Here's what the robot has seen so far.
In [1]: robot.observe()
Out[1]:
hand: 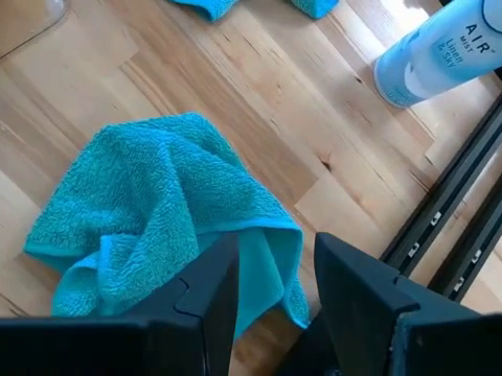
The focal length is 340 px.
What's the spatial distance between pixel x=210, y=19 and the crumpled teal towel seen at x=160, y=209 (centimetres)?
It's about 16.0 centimetres.

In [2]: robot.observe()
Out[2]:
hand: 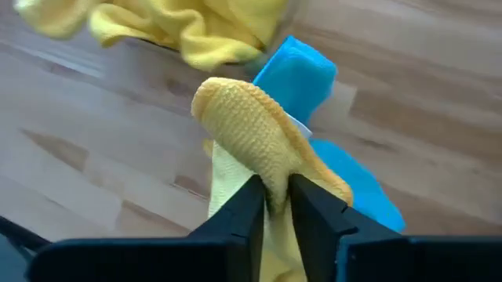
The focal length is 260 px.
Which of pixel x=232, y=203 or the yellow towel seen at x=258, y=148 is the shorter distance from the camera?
Pixel x=232, y=203 is in front.

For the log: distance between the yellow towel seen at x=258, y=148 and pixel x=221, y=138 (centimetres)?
Around 1.6 centimetres, point to point.

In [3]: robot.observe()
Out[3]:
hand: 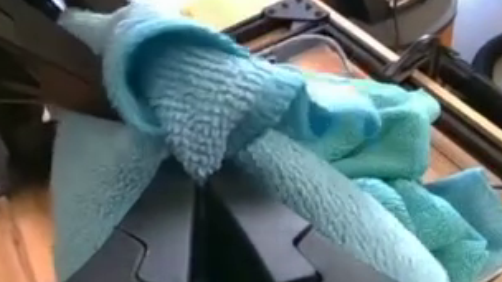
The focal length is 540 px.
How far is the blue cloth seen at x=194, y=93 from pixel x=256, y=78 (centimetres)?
They're about 1.2 centimetres apart.

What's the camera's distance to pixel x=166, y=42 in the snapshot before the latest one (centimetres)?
Around 21.8 centimetres.

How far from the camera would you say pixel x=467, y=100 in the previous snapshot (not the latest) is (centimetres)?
25.9 centimetres or so.

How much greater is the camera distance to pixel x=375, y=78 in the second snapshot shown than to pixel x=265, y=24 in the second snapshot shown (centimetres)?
Around 8.0 centimetres deeper.

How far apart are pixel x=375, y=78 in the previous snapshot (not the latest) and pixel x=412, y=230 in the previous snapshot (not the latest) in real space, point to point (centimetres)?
Best guess: 16.6 centimetres.

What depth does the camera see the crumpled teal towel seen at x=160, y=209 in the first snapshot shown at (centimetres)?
It's about 20.4 centimetres away.

